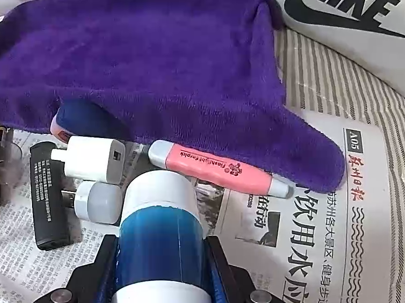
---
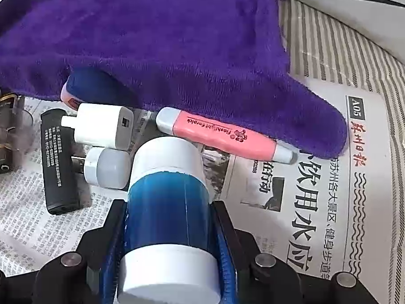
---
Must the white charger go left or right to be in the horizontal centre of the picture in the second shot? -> Right.
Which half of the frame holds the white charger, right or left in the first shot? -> Left.
